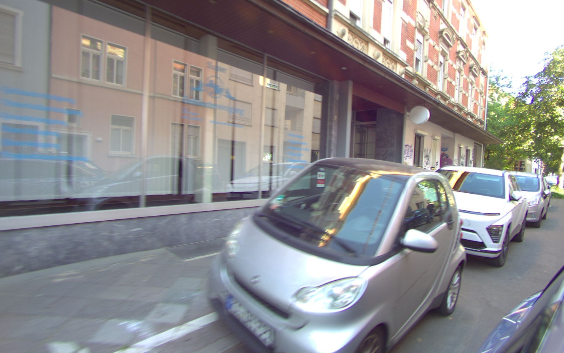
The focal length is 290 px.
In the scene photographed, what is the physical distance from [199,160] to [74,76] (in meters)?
2.08

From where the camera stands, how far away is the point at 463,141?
1615cm

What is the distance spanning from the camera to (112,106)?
4245 mm

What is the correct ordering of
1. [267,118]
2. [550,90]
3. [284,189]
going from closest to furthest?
[284,189] → [267,118] → [550,90]

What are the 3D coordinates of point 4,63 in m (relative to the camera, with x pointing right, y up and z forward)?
(-3.20, 1.23, 3.40)

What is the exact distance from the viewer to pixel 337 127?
7293mm

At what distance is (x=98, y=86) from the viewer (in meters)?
4.10

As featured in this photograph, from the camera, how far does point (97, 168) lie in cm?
411

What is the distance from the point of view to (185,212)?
4.59 metres

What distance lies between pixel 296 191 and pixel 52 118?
3.31m

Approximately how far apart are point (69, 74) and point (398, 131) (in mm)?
9064

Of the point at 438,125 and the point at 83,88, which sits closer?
the point at 83,88

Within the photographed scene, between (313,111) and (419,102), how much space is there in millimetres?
4415

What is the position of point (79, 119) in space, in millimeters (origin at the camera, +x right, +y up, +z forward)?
(-2693, 702, 3958)

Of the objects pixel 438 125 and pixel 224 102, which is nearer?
pixel 224 102

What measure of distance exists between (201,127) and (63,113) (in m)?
1.95

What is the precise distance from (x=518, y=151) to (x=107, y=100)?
47999 mm

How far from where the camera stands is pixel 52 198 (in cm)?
398

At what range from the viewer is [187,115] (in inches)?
202

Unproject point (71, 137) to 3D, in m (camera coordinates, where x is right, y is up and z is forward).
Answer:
(-2.67, 0.44, 3.77)

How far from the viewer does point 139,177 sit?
14.8 feet

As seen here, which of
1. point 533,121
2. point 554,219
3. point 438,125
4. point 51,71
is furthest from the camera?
point 533,121

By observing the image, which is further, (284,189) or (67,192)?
(67,192)
